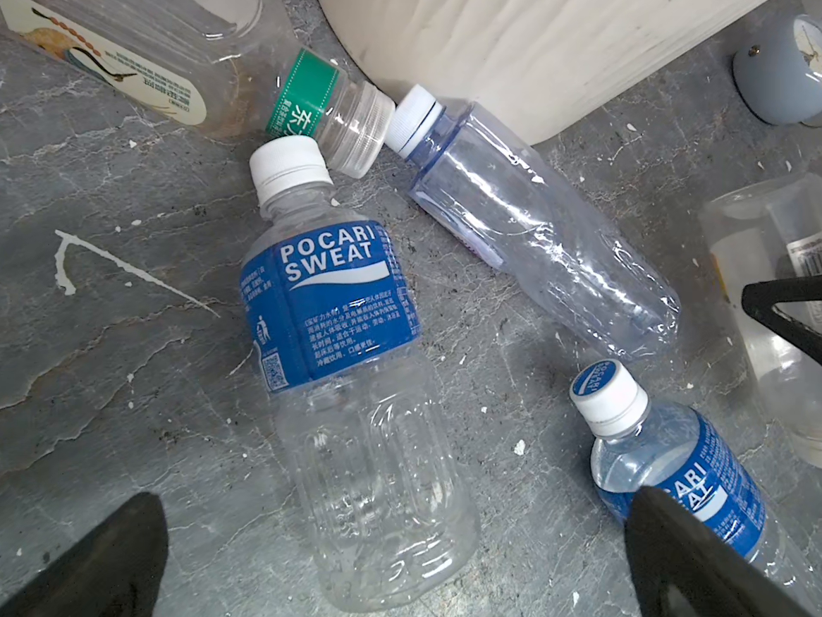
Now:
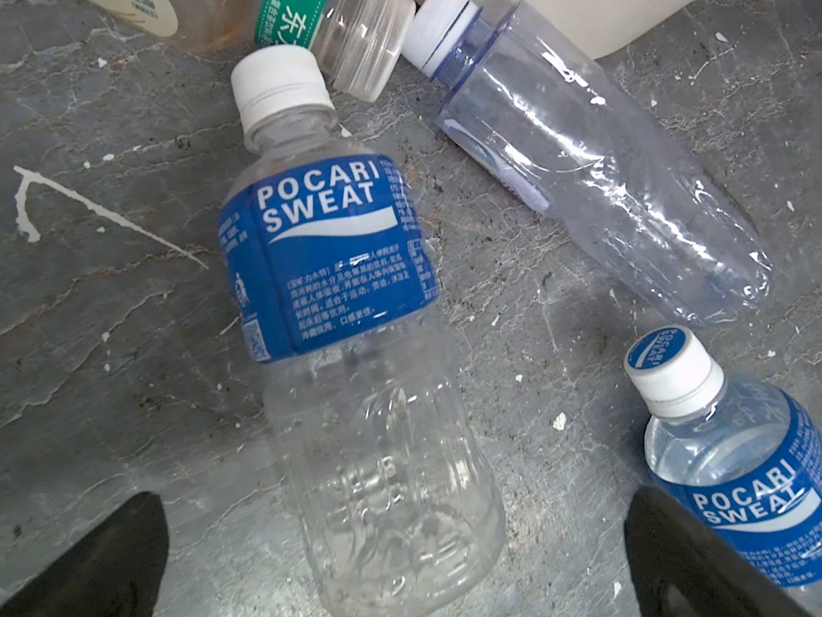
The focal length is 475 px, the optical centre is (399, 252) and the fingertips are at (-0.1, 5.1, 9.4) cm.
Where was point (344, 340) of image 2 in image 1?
[350, 367]
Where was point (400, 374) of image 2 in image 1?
[393, 395]
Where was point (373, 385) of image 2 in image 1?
[373, 404]
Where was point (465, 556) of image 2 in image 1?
[448, 565]
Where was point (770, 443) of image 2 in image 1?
[686, 451]
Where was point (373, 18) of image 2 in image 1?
[364, 115]
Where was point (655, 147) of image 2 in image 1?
[583, 214]
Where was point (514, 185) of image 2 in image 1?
[474, 246]
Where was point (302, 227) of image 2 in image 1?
[317, 276]
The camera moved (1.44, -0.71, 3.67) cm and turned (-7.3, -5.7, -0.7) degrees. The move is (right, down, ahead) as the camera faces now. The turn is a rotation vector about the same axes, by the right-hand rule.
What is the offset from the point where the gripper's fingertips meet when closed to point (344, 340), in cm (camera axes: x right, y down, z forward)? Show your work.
Same point in image 1: (350, 367)
Lens distortion: small
Without the rotation = (350, 367) rotated by (7.3, 5.7, 0.7) degrees = (397, 304)
Disparity in x = 397 − 344 = 53 px
Pixels from centre = 397 − 399 = -2 px
Depth = (focal length × move right − pixels from centre × move ahead) / disparity = (475 × 1.44 − (-2) × 3.67) / 53 = (684 − (-7.34)) / 53 = 691.34 / 53 = 13.0 cm
Right of the camera = (x − centre x) × depth / focal length = (344 − 399) × 13.0 / 475 = -1.5 cm
Down from the camera = (y − centre y) × depth / focal length = (340 − 252) × 13.0 / 475 = 2.4 cm
From the fingertips = (right, down, depth) − fingertips = (-1.5, 2.4, 13.0) − (-0.1, 5.1, 9.4) = (-1.4, -2.7, 3.6) cm
Between the fingers? no
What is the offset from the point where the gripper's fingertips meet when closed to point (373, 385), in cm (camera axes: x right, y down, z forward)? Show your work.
Same point in image 1: (373, 404)
Lens distortion: small
Without the rotation = (373, 404) rotated by (7.3, 5.7, 0.7) degrees = (419, 339)
Disparity in x = 419 − 373 = 46 px
Pixels from centre = 419 − 399 = 20 px
Depth = (focal length × move right − pixels from centre × move ahead) / disparity = (475 × 1.44 − 20 × 3.67) / 46 = (684 − 73.4) / 46 = 610.6 / 46 = 13.3 cm
Right of the camera ≈ -0.7 cm
Down from the camera ≈ 3.5 cm
From the fingertips = (right, down, depth) − fingertips = (-0.7, 3.5, 13.3) − (-0.1, 5.1, 9.4) = (-0.6, -1.6, 3.9) cm
Between the fingers? no
